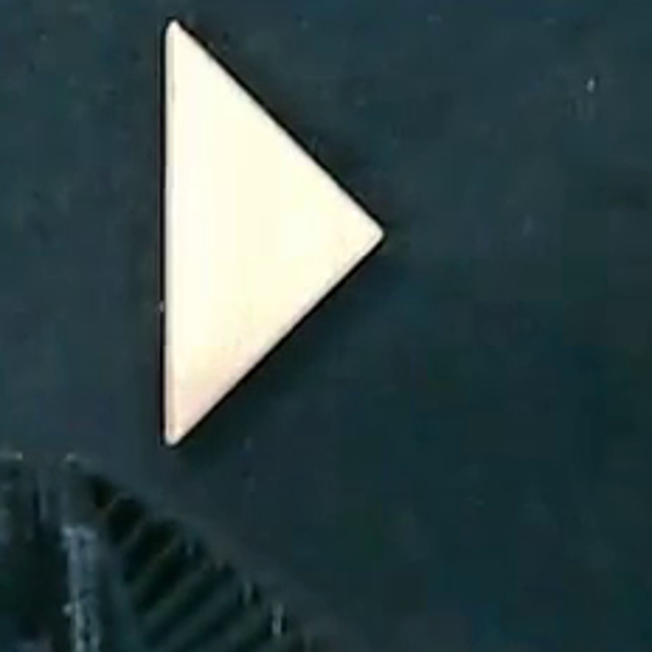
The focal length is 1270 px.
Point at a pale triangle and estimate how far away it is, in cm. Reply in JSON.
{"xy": [245, 237], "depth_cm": 15.1}
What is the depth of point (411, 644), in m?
0.16
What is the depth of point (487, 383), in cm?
15.9
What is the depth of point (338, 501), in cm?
15.9
